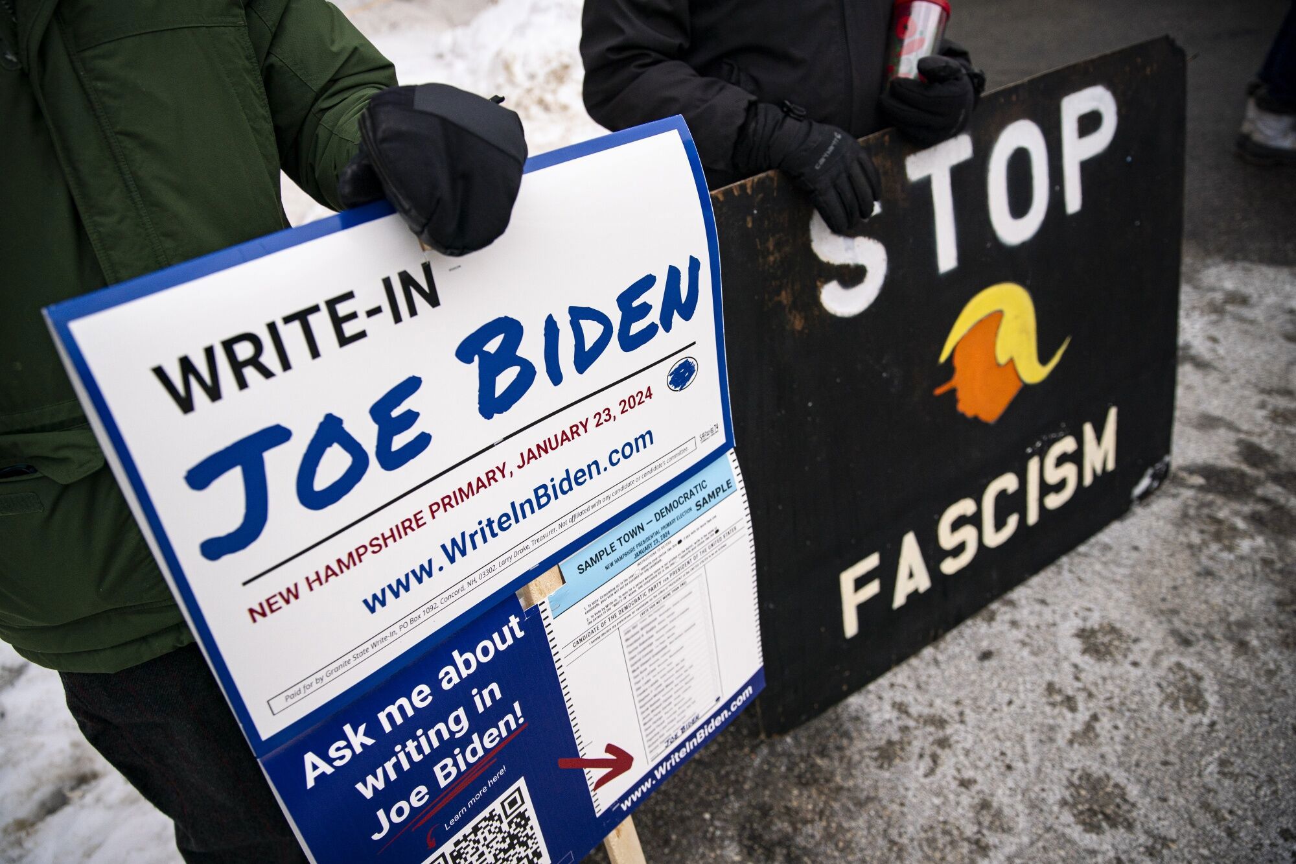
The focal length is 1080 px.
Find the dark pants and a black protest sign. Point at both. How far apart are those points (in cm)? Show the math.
Dark pants: pixel (184, 756), depth ≈ 109.9 cm
Black protest sign: pixel (951, 365), depth ≈ 161.6 cm
Gap in the image plane ≈ 101.8 cm
Depth gap = 161.6 − 109.9 = 51.7 cm
Total distance = √(gap in the image plane² + depth gap²) = √(101.8² + 51.7²) = 114.2 cm
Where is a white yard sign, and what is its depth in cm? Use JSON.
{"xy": [407, 410], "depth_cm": 92.8}
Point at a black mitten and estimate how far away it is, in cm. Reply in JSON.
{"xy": [439, 164], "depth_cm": 86.5}
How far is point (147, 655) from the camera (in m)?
1.042
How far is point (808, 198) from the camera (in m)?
1.355
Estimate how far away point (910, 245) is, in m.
1.489
